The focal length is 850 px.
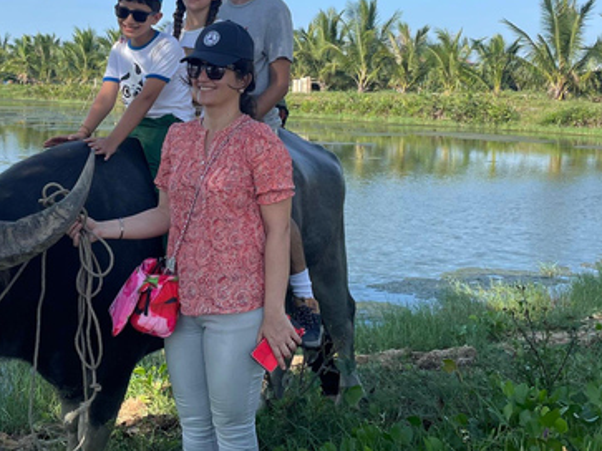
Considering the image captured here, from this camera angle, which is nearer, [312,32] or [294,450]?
[294,450]

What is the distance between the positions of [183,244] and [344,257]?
2.18 m

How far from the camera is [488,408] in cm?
345

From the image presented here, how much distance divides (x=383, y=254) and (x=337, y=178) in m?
6.39

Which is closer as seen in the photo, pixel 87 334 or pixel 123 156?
pixel 87 334

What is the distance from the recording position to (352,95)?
42031mm

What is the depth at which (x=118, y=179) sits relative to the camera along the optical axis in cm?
332

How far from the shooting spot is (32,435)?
3927mm

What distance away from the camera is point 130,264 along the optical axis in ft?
10.5

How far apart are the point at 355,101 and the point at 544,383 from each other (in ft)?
124

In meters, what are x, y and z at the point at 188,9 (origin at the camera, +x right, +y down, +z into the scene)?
(-0.48, -0.93, 3.62)

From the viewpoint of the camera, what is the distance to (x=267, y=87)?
3731 millimetres

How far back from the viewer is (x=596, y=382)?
357 centimetres

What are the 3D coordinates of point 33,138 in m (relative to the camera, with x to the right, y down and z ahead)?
(-7.37, -2.41, 22.84)

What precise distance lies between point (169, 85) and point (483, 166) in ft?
61.6

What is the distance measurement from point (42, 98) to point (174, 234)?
49095 millimetres

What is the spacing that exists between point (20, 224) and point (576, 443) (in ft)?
6.34

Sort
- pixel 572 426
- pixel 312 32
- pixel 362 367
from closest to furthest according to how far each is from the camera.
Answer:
1. pixel 572 426
2. pixel 362 367
3. pixel 312 32

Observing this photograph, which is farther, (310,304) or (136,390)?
(136,390)

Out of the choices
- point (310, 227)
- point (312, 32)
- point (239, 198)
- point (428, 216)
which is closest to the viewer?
point (239, 198)

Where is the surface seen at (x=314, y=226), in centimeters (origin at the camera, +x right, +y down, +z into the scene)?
(6, 0, 421)

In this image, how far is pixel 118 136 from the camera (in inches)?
130

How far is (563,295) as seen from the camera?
841 cm
